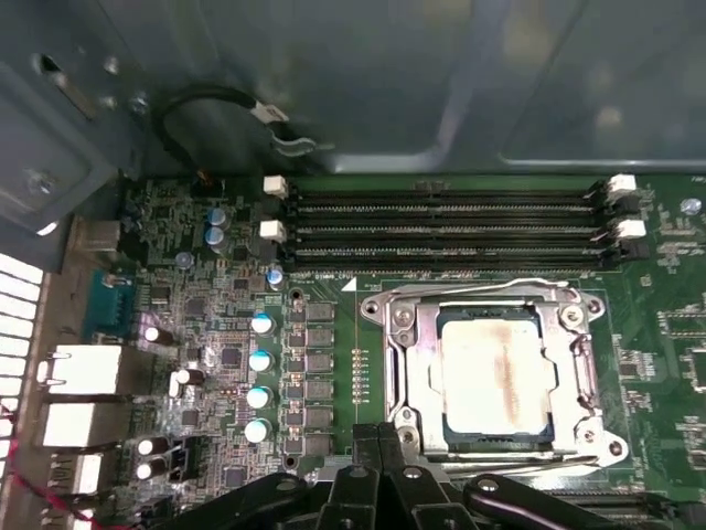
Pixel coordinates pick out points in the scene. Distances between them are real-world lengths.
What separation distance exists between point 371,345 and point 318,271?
0.04 m

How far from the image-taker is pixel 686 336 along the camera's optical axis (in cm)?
18.1

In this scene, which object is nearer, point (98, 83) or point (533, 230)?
point (98, 83)

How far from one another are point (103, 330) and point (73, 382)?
0.03 meters

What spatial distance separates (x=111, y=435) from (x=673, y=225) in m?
0.25

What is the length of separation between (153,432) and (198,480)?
1.02 inches

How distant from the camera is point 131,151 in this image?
0.16m

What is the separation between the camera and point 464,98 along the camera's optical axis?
0.16 metres

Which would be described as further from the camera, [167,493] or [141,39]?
[167,493]

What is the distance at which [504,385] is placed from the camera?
16.9 centimetres

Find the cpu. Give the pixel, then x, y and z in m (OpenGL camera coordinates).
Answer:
(494,374), at (0.056, -0.041, -0.170)

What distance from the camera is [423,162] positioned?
0.20 m

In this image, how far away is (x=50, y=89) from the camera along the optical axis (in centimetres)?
11.7

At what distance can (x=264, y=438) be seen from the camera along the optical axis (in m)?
0.17

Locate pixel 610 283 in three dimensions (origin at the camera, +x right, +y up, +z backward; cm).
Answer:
(11.2, -0.6, -18.8)

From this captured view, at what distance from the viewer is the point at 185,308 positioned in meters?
0.19

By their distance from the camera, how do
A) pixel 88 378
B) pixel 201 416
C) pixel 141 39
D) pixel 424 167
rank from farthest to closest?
pixel 424 167
pixel 201 416
pixel 88 378
pixel 141 39

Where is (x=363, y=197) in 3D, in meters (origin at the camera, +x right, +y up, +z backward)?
(0.006, 0.033, -0.197)
